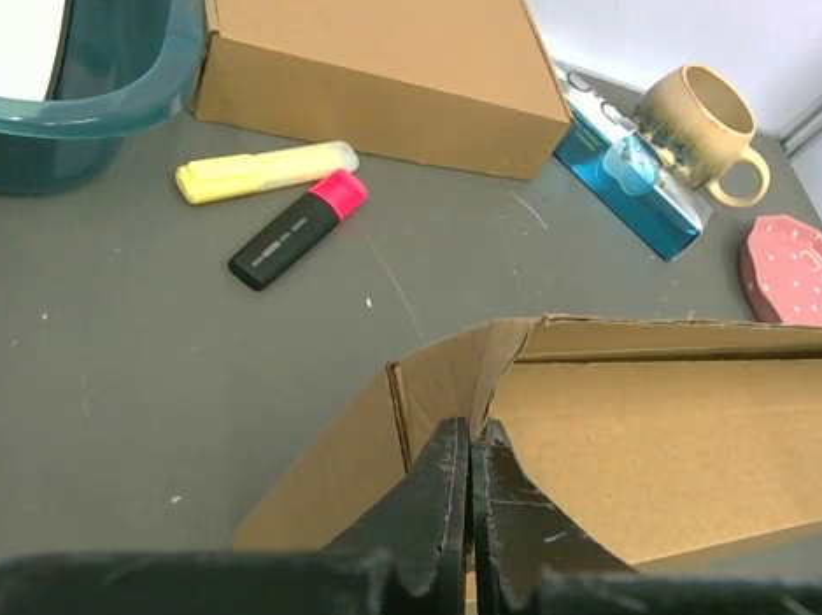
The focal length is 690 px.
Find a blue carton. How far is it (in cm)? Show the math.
Pixel: (603, 149)
Edges: (589, 189), (641, 137)
Size in pixels = √((641 - 589)² + (189 - 137)²) = 74 px
True size ≈ 6.1 cm
Depth = focal length × true size / size in pixels = 690 × 6.1 / 74 = 56.9 cm
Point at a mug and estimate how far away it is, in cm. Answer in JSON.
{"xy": [693, 118], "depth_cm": 56.9}
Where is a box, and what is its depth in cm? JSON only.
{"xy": [389, 41], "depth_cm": 44.8}
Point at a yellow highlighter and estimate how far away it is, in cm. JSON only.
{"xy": [218, 179], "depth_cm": 38.4}
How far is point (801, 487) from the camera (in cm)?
23.2
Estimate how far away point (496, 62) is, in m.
0.497
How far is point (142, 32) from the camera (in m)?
0.380
